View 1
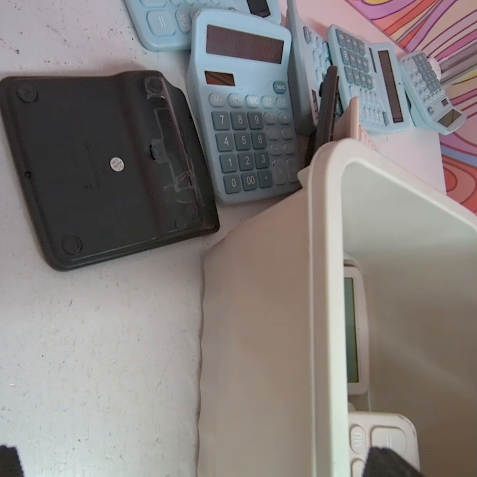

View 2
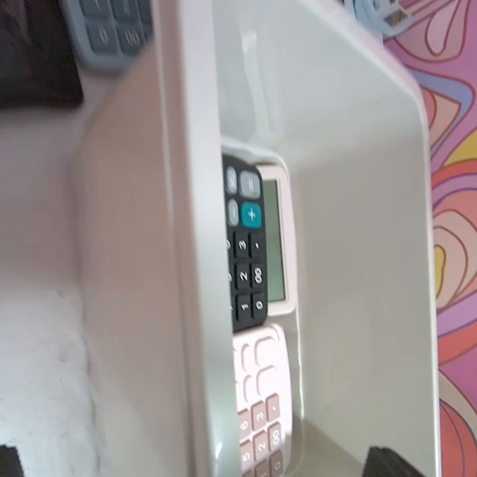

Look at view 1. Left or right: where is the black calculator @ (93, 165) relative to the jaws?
left
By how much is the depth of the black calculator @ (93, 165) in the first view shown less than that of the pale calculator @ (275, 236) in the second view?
0.054 m
